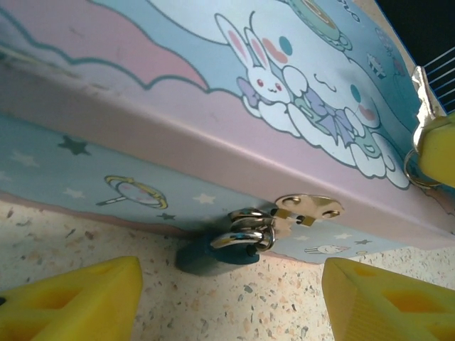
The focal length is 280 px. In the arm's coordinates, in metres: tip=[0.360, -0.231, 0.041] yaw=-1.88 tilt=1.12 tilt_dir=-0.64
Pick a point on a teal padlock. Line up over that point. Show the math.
Teal padlock: at (212, 256)
Where the gripper would land: (207, 278)
Gap right in the image ≈ -0.005 m
Gap up in the image ≈ 0.006 m
Image right, in the arm's axes = (cos(yaw), sin(yaw)) = (cos(-1.88), sin(-1.88)) = (-0.304, -0.953)
Image up, in the arm's axes = (-sin(yaw), cos(yaw)) = (0.953, -0.304)
Move = gap right × image right + gap up × image up = -0.005 × (-0.304, -0.953) + 0.006 × (0.953, -0.304) = (0.007, 0.003) m
New position = tip + move = (0.360, -0.231) + (0.007, 0.003) = (0.367, -0.228) m
Distance to move = √(0.007² + 0.003²) = 0.008 m
Already lined up (within 0.02 m)? 0.008 < 0.02, so yes
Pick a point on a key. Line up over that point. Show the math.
Key: at (425, 99)
Where the gripper would land: (207, 278)
Gap right in the image ≈ 0.032 m
Gap up in the image ≈ 0.046 m
Image right, in the arm's axes = (cos(yaw), sin(yaw)) = (cos(-1.88), sin(-1.88)) = (-0.304, -0.953)
Image up, in the arm's axes = (-sin(yaw), cos(yaw)) = (0.953, -0.304)
Move = gap right × image right + gap up × image up = 0.032 × (-0.304, -0.953) + 0.046 × (0.953, -0.304) = (0.034, -0.044) m
New position = tip + move = (0.360, -0.231) + (0.034, -0.044) = (0.394, -0.275) m
Distance to move = √(0.034² + (-0.044)²) = 0.056 m
Already lined up (within 0.02 m)? 0.056 ≥ 0.02, so no
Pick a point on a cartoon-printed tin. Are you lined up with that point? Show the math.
Cartoon-printed tin: at (213, 92)
Where the gripper would land: (207, 278)
Gap right in the image ≈ -0.034 m (measured parallel to the ground, though from here the point appears right of the landing spot)
Gap up in the image ≈ 0.026 m
Image right, in the arm's axes = (cos(yaw), sin(yaw)) = (cos(-1.88), sin(-1.88)) = (-0.304, -0.953)
Image up, in the arm's axes = (-sin(yaw), cos(yaw)) = (0.953, -0.304)
Move = gap right × image right + gap up × image up = -0.034 × (-0.304, -0.953) + 0.026 × (0.953, -0.304) = (0.035, 0.024) m
New position = tip + move = (0.360, -0.231) + (0.035, 0.024) = (0.395, -0.207) m
Distance to move = √(0.035² + 0.024²) = 0.042 m
Lined up (within 0.02 m)? 0.042 ≥ 0.02, so no
